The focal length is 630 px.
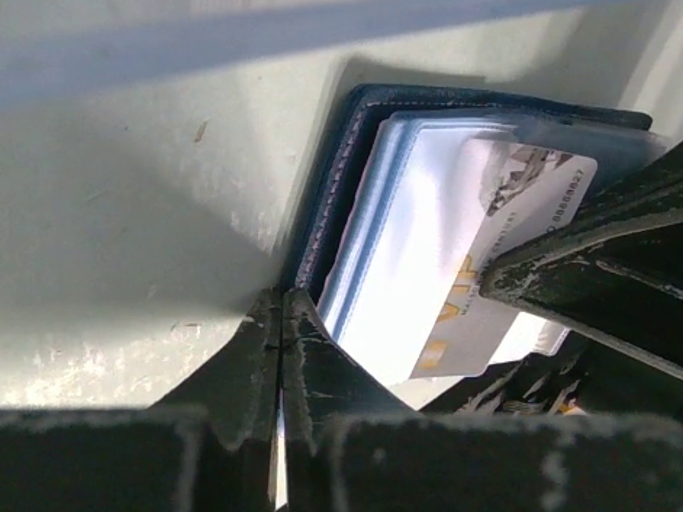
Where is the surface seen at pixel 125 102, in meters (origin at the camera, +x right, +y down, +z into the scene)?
(-0.034, -0.024, 0.094)

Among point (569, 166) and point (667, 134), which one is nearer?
point (569, 166)

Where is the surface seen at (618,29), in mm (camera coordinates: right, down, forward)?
(92, -76, 212)

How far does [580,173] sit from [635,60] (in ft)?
0.23

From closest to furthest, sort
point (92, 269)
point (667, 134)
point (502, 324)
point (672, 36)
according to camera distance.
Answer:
point (92, 269) → point (502, 324) → point (672, 36) → point (667, 134)

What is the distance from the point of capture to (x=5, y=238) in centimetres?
9.2

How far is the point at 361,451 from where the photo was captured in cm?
3.4

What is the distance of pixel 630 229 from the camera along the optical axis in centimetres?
19.0

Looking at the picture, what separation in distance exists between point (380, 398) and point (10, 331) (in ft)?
0.21

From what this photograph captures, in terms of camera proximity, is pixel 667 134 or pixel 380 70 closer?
pixel 380 70

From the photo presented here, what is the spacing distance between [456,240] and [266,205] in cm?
7.1

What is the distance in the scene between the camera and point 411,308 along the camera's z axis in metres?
0.19

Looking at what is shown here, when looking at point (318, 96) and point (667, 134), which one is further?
point (667, 134)

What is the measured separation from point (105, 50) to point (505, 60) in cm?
11.6

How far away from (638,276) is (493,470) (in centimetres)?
18.3

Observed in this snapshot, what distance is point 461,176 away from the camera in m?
0.17

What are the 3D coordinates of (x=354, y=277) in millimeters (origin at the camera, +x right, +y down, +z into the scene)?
(3, 5, 158)

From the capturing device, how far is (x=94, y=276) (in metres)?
0.11

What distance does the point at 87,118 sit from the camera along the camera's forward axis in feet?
0.30

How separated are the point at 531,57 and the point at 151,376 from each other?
13.4cm

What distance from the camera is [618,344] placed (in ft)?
0.67

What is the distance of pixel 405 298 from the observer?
7.15 inches

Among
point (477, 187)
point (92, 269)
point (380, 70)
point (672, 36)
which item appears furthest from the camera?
point (672, 36)
